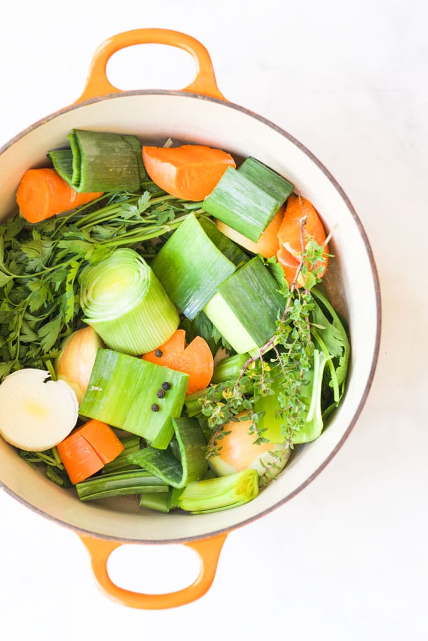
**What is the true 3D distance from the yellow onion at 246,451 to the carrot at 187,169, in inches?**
7.4 in

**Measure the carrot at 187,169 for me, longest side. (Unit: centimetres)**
5.9 cm

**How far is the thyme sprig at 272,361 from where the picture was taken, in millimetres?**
565 mm

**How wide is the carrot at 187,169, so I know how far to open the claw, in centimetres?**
3.5 cm

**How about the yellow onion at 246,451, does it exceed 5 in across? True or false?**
False

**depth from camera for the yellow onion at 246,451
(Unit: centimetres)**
57.3 cm

